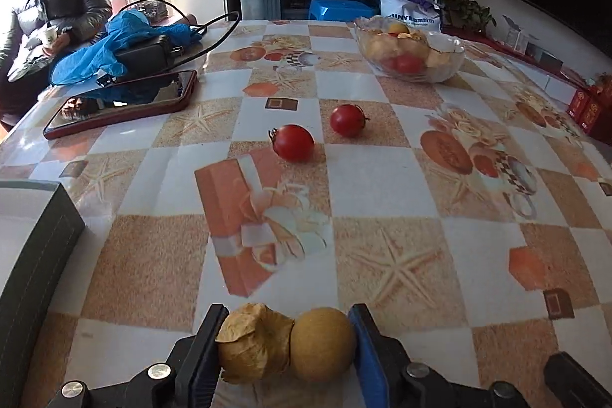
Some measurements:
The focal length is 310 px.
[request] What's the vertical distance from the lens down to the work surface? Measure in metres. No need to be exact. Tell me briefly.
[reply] The camera is 0.12 metres above the work surface.
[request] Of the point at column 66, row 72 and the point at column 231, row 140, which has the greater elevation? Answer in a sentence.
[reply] The one that's higher is the point at column 66, row 72.
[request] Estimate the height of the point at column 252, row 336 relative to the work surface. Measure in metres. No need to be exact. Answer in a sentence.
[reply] The point at column 252, row 336 is 0.03 metres above the work surface.
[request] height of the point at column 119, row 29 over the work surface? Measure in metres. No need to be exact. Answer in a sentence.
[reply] Relative to the work surface, the height of the point at column 119, row 29 is 0.06 metres.
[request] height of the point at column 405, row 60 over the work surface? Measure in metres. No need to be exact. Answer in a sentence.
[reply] Measured up from the work surface, the point at column 405, row 60 is at 0.03 metres.
